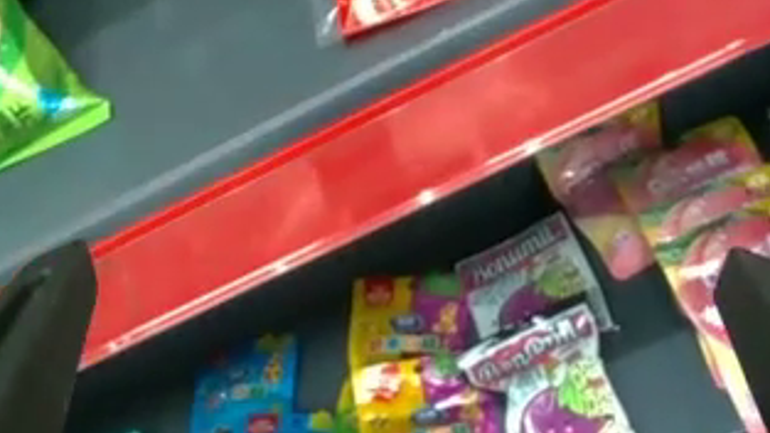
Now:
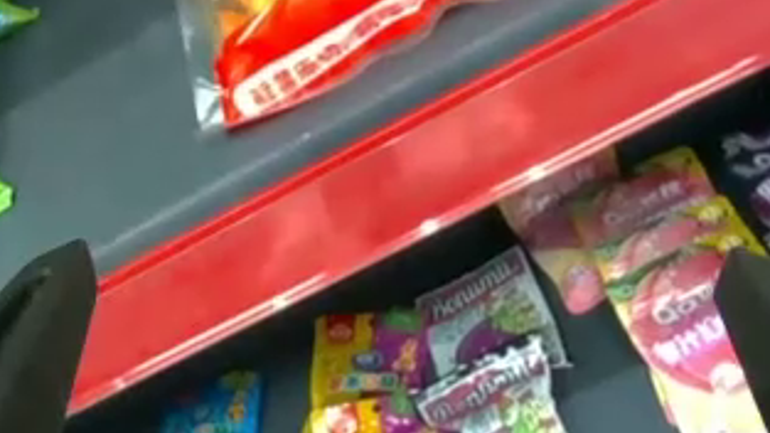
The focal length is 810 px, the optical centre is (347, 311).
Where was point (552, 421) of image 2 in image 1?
[600, 382]
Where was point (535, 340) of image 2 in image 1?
[581, 303]
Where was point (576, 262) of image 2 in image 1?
[621, 227]
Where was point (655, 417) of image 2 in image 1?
[703, 380]
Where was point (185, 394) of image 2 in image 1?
[219, 356]
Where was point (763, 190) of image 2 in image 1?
out of view
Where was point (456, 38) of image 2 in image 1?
out of view
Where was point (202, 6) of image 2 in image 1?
out of view
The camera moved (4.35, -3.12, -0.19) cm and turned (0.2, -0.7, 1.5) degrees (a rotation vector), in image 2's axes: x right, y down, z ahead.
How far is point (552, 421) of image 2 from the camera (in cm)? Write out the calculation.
Match in image 1: (600, 382)
Lens distortion: small
Corrected for the turn = (600, 382) rotated by (-0.2, 0.7, -1.5) degrees = (613, 378)
Shift in x = 613 - 552 = 61 px
Pixels from centre = 613 - 347 = 266 px
Depth = (focal length * move right - pixels from centre * move ahead) / shift = (810 * 4.35 - 266 * (-0.19)) / 61 = (3523.5 - (-50.54)) / 61 = 3574.04 / 61 = 58.6 cm
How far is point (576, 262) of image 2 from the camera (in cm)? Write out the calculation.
Match in image 1: (621, 227)
Lens distortion: small
Corrected for the turn = (621, 227) rotated by (-0.2, 0.7, -1.5) degrees = (630, 222)
Shift in x = 630 - 576 = 54 px
Pixels from centre = 630 - 347 = 283 px
Depth = (focal length * move right - pixels from centre * move ahead) / shift = (810 * 4.35 - 283 * (-0.19)) / 54 = (3523.5 - (-53.77)) / 54 = 3577.27 / 54 = 66.2 cm
